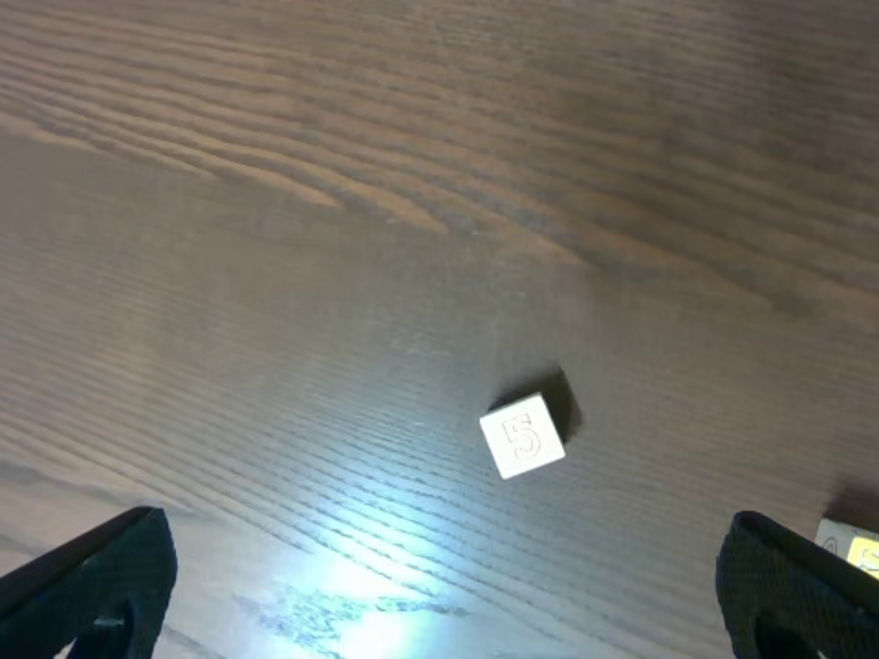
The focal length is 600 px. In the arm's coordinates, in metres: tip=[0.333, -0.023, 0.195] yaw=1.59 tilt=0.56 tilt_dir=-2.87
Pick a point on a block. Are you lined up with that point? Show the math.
Block: at (522, 440)
Going straight down, the gripper lands at: (496, 437)
Offset right in the picture: about 0.012 m
Offset up in the picture: about -0.001 m
Picture right, in the arm's axes = (cos(yaw), sin(yaw)) = (cos(1.59), sin(1.59)) = (-0.019, 1.000)
Picture up, in the arm's axes = (-sin(yaw), cos(yaw)) = (-1.000, -0.019)
Move = offset right * picture right + offset up * picture up = 0.012 * (-0.019, 1.000) + (-0.001) * (-1.000, -0.019) = (0.001, 0.012) m
New position = tip + move = (0.333, -0.023) + (0.001, 0.012) = (0.334, -0.011) m
Length of the move = sqrt(0.001^2 + 0.012^2) = 0.012 m
Lined up (within 0.02 m)? 0.012 < 0.02, so yes
